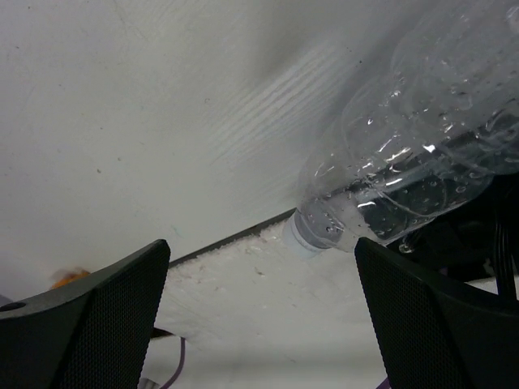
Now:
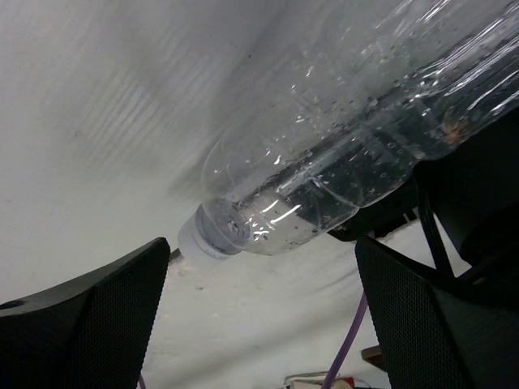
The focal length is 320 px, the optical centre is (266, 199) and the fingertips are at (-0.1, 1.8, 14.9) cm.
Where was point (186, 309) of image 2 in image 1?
[242, 290]
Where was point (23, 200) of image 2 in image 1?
[152, 146]
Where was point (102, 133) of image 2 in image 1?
[224, 104]
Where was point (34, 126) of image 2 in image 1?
[179, 87]
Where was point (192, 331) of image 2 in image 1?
[240, 317]
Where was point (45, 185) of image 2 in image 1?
[171, 137]
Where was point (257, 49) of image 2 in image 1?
[369, 57]
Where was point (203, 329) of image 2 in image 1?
[250, 318]
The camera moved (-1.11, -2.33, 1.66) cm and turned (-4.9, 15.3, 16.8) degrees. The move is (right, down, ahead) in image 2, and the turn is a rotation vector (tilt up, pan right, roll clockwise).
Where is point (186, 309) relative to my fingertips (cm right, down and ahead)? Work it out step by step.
Match in image 1: (242, 290)
Lens distortion: small
With the camera's turn undone = (242, 290) rotated by (4.9, -15.3, -16.8) degrees = (180, 281)
Disparity in y = 281 - 309 = -28 px
Pixels from centre = 281 - 199 = 82 px
Depth = (focal length · move down - pixels from centre · move ahead) / disparity = (320 · (-2.33) - 82 · 1.66) / (-28) = (-745.6 - 136.12) / (-28) = -881.72 / (-28) = 31.5 cm
Right of the camera = (x - centre x) · depth / focal length = (186 - 266) · 31.5 / 320 = -7.9 cm
Down from the camera = (y - centre y) · depth / focal length = (309 - 199) · 31.5 / 320 = 10.8 cm
Offset = (right, down, depth) - fingertips = (-7.9, 10.8, 31.5) - (-0.1, 1.8, 14.9) = (-7.8, 9.0, 16.6) cm
If I closed now, would that point be between the fingertips? no
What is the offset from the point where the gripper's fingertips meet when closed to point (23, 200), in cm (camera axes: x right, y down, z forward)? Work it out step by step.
Match in image 1: (152, 146)
Lens distortion: small
With the camera's turn undone = (152, 146) rotated by (4.9, -15.3, -16.8) degrees = (24, 163)
Disparity in y = 163 - 200 = -37 px
Pixels from centre = 163 - 199 = -36 px
Depth = (focal length · move down - pixels from centre · move ahead) / disparity = (320 · (-2.33) - (-36) · 1.66) / (-37) = (-745.6 - (-59.76)) / (-37) = -685.84 / (-37) = 18.5 cm
Right of the camera ≈ -14.2 cm
Down from the camera ≈ 0.1 cm
Offset = (right, down, depth) - fingertips = (-14.2, 0.1, 18.5) - (-0.1, 1.8, 14.9) = (-14.1, -1.7, 3.6) cm
If I closed now, would that point be between the fingertips? no
